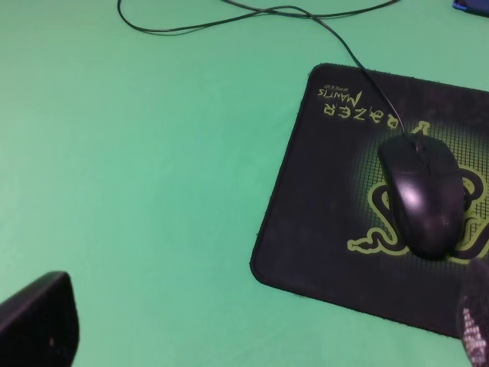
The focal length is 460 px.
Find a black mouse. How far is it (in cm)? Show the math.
Pixel: (420, 167)
Edges: (412, 134), (440, 258)
Span in pixels = √((440 − 412)² + (258 − 134)²) = 127 px
Actual span ≈ 11.0 cm
Depth = focal length × actual span / span in pixels = 460 × 11.0 / 127 = 39.8 cm
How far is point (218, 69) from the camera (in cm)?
48.9
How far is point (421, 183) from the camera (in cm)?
36.5
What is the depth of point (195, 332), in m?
0.346
